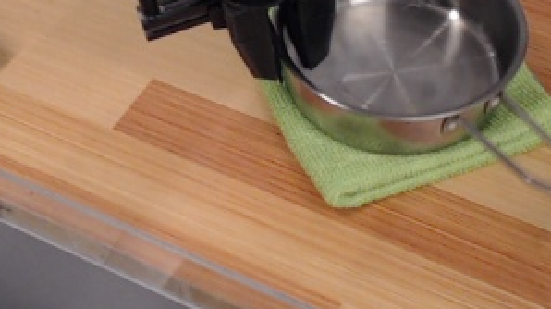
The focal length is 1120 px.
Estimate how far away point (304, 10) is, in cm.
42.1
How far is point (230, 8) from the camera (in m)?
0.398
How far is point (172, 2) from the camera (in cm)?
40.7
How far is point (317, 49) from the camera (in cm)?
43.3
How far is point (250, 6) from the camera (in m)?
0.401
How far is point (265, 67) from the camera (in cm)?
43.0
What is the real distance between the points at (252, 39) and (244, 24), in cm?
1.0
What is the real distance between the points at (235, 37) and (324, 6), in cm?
3.5
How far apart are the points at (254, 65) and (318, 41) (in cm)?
2.6
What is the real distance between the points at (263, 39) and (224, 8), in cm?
2.4
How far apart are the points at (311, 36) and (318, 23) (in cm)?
0.8
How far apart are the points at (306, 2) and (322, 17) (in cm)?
1.1
